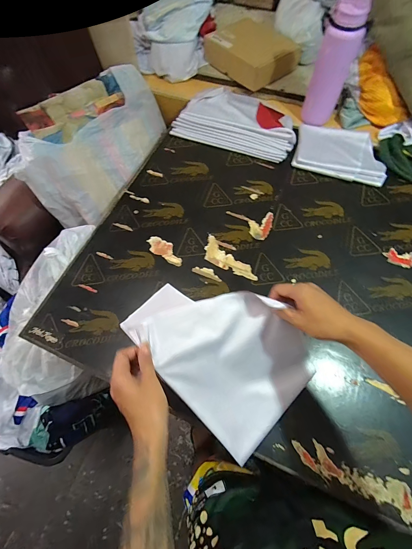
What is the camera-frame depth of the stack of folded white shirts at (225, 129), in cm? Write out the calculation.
Edge pixels: (181, 111), (296, 142)
Real size parallel to the image plane ≈ 37.4 cm
Size in the image = √((296 − 181)² + (142 − 111)²) = 119 px
Focal length ≈ 260 px
Depth = focal length × real size ÷ size in the image = 260 × 37.4 ÷ 119 = 81.7 cm
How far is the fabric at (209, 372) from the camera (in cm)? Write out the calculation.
Edge pixels: (160, 288), (279, 419)
Real size parallel to the image plane ≈ 31.1 cm
Size in the image = √((279 − 160)² + (419 − 288)²) = 177 px
Depth = focal length × real size ÷ size in the image = 260 × 31.1 ÷ 177 = 45.7 cm
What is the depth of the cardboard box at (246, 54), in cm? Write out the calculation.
Edge pixels: (215, 30), (283, 77)
Real size parallel to the image plane ≈ 28.8 cm
Size in the image = √((283 − 215)² + (77 − 30)²) = 83 px
Depth = focal length × real size ÷ size in the image = 260 × 28.8 ÷ 83 = 90.2 cm
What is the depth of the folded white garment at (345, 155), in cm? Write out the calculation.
Edge pixels: (295, 150), (386, 169)
Real size parallel to the image plane ≈ 27.9 cm
Size in the image = √((386 − 295)² + (169 − 150)²) = 93 px
Depth = focal length × real size ÷ size in the image = 260 × 27.9 ÷ 93 = 78.0 cm
